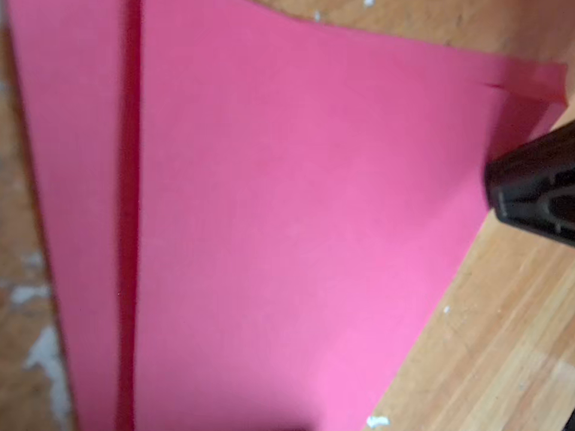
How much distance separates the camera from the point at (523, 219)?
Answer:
Looks like 0.113 meters.
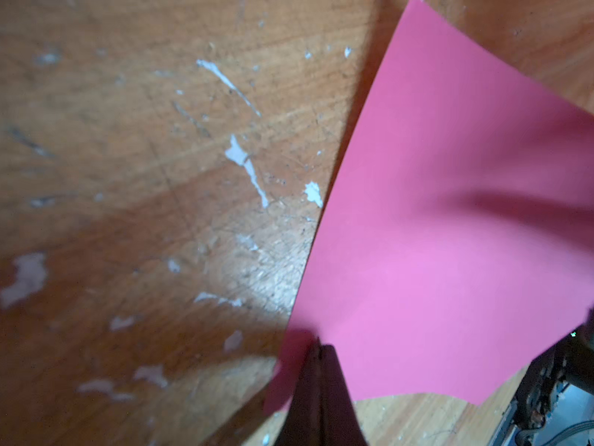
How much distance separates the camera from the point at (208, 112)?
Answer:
Looks like 0.070 meters.
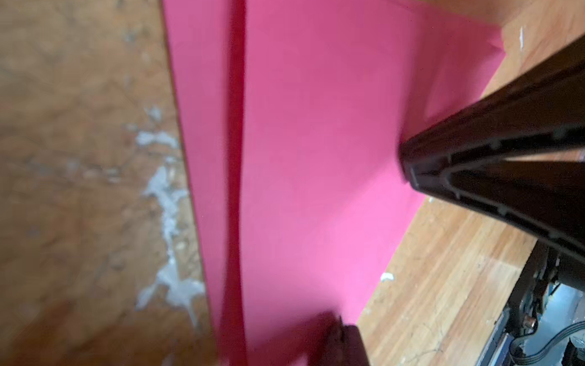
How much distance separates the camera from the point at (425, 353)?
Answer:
Looks like 0.139 meters.
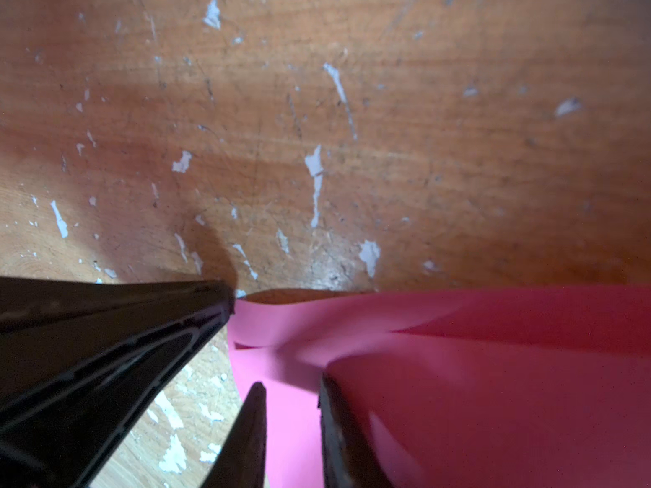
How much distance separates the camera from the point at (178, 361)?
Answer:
Looks like 0.098 meters.
